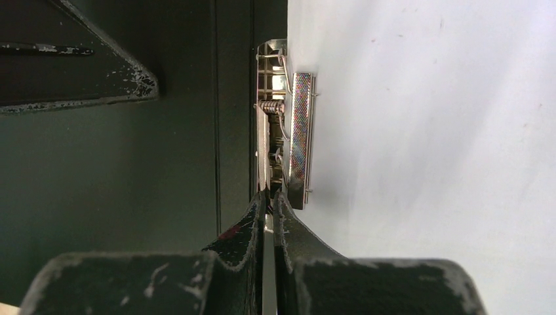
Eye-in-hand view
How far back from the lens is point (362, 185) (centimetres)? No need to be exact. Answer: 14 centimetres
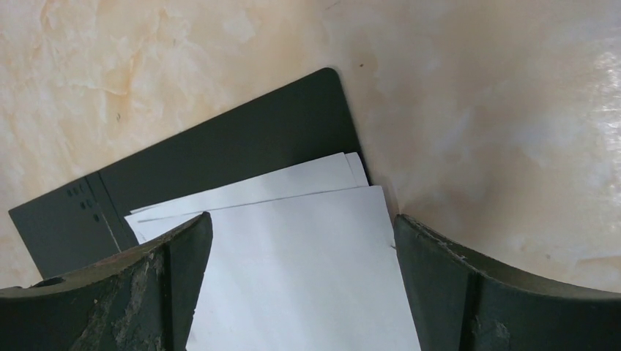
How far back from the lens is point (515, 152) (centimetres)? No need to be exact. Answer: 12 centimetres
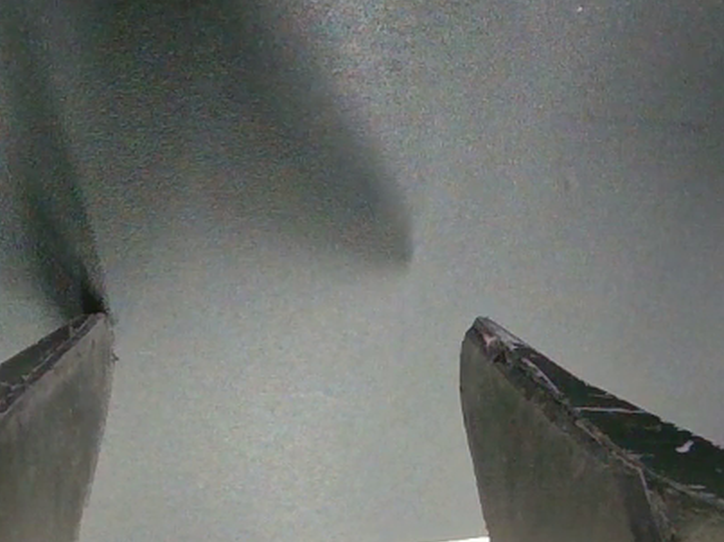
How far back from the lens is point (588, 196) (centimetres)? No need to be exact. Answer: 17 centimetres
